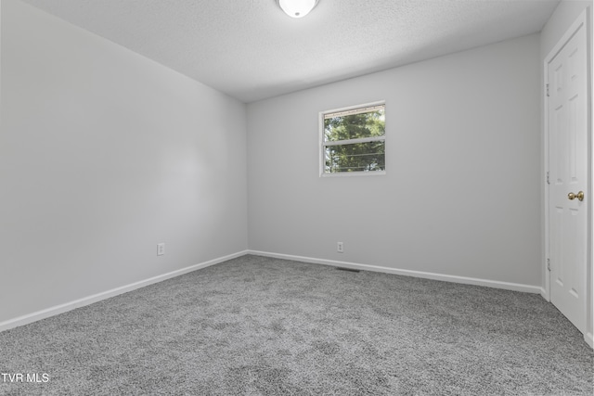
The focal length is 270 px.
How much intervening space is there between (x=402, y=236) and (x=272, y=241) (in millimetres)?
1952

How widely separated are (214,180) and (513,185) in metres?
3.56

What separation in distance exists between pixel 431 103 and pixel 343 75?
3.69ft

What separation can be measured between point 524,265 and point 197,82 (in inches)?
170

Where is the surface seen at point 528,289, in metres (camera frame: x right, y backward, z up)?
(2.25, -2.62, -0.89)

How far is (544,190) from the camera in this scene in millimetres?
2475

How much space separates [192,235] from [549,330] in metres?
3.59

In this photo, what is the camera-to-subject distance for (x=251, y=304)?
2418 mm

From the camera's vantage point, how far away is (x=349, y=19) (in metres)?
2.34

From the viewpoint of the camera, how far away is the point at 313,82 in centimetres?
367

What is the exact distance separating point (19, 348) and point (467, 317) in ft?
10.3

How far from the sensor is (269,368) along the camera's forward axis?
1.50 m

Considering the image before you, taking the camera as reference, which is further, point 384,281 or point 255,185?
point 255,185

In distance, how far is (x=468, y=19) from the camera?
2.36 metres

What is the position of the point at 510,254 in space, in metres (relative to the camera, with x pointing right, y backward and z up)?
(2.13, -2.70, -0.57)

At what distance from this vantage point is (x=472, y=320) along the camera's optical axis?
81.1 inches

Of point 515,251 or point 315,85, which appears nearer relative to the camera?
point 515,251

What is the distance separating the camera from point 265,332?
1.92m

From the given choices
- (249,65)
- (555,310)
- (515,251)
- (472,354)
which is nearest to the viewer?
(472,354)

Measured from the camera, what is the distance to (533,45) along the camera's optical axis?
2.59 meters

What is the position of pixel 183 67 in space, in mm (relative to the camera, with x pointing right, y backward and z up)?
(-1352, -3205, 1556)

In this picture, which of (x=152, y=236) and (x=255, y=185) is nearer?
(x=152, y=236)

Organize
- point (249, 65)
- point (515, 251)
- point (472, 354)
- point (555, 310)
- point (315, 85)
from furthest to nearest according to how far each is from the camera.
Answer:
1. point (315, 85)
2. point (249, 65)
3. point (515, 251)
4. point (555, 310)
5. point (472, 354)
